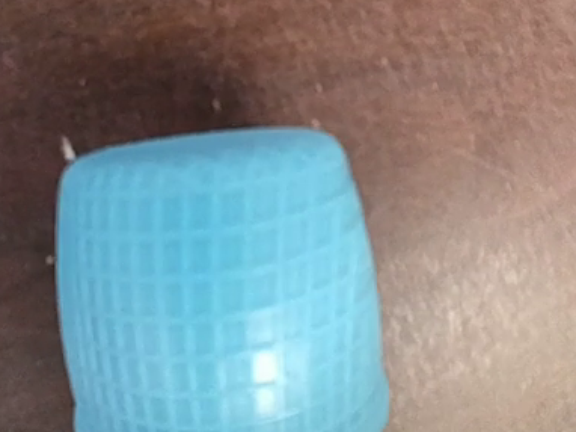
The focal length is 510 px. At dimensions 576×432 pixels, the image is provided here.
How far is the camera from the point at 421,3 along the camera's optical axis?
0.286 feet

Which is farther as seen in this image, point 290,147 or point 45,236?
point 45,236

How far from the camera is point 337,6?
86 millimetres

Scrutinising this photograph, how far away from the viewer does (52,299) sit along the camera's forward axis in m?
0.091

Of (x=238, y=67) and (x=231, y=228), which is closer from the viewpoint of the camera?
(x=231, y=228)

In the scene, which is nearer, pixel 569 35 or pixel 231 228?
pixel 231 228

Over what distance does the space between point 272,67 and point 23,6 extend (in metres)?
0.049

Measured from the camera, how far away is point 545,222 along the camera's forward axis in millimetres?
97

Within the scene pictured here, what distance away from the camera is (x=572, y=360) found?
105 millimetres

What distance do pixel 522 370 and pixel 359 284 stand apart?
6.1 cm

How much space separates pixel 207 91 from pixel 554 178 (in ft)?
0.235

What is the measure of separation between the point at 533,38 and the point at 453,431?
0.085 meters

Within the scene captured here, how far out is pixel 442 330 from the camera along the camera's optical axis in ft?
0.326

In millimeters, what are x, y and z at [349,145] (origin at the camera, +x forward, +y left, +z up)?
(91, -11, 13)

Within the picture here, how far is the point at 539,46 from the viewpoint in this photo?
9.1 centimetres

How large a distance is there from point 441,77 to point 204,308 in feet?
0.205

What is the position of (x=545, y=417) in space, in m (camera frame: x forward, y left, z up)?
(0.107, -0.063, -0.049)

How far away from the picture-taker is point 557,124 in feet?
0.308

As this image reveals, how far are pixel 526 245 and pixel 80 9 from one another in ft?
0.324

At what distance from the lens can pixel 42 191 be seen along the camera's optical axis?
0.087 metres

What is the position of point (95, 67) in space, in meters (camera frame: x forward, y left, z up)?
(0.084, 0.034, 0.027)
